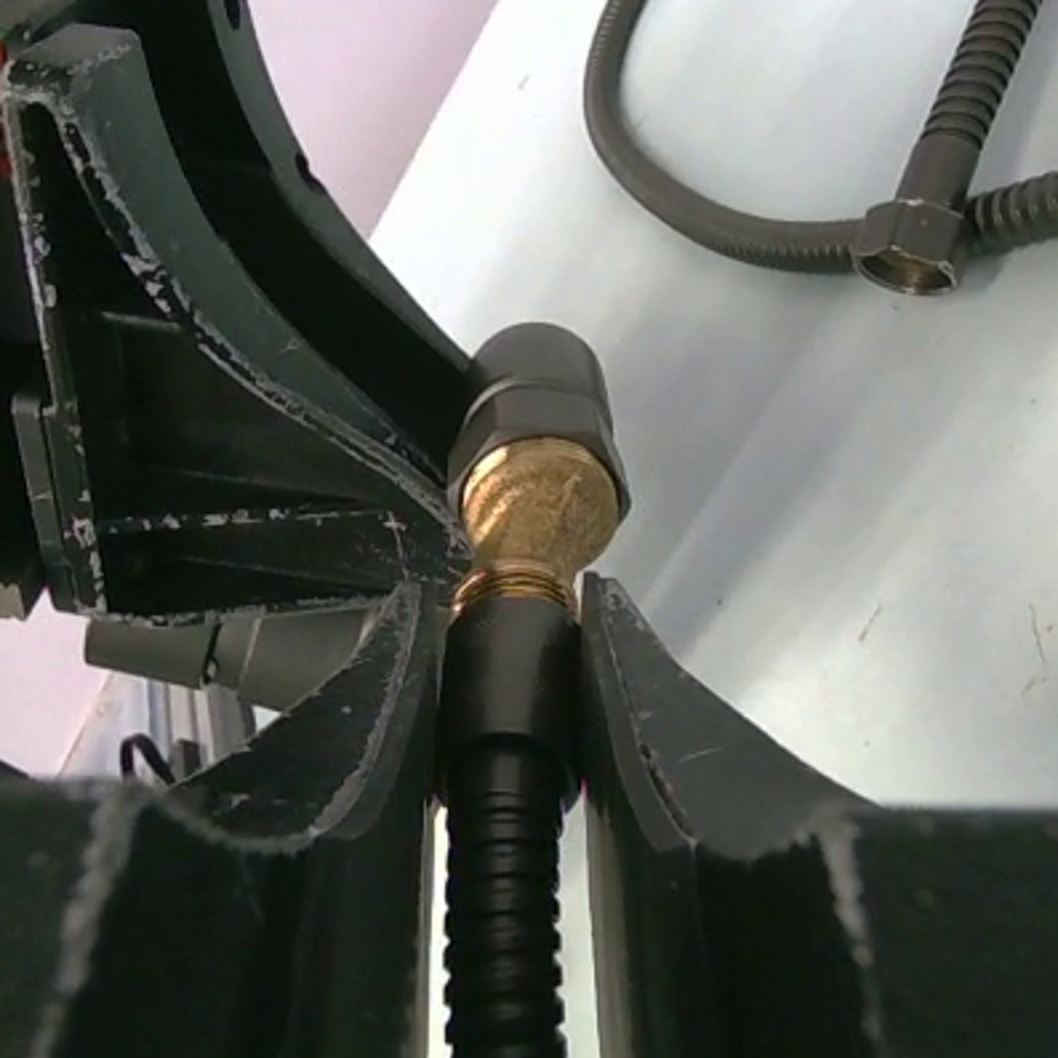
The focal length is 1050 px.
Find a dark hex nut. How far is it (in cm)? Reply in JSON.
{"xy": [904, 238], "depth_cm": 22.0}
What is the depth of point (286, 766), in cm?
8.3
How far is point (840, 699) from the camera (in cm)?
22.8
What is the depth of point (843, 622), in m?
0.235
